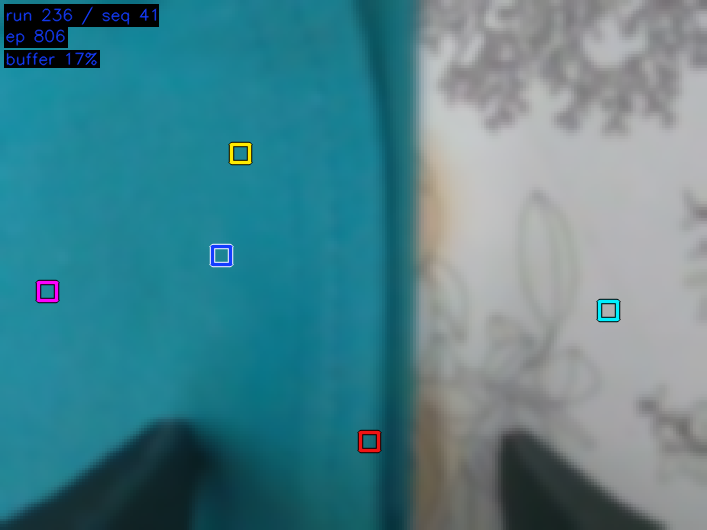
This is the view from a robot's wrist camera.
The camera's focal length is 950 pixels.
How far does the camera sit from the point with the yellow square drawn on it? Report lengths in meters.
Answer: 0.145 meters
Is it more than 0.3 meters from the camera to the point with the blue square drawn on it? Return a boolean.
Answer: false
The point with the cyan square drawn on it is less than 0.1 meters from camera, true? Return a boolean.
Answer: false
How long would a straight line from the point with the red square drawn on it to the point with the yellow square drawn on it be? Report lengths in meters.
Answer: 0.048 meters
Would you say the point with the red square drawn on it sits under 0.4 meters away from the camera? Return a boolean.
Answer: true
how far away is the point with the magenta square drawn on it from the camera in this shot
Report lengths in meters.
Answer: 0.150 meters
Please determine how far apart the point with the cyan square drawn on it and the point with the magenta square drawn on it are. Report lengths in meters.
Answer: 0.088 meters
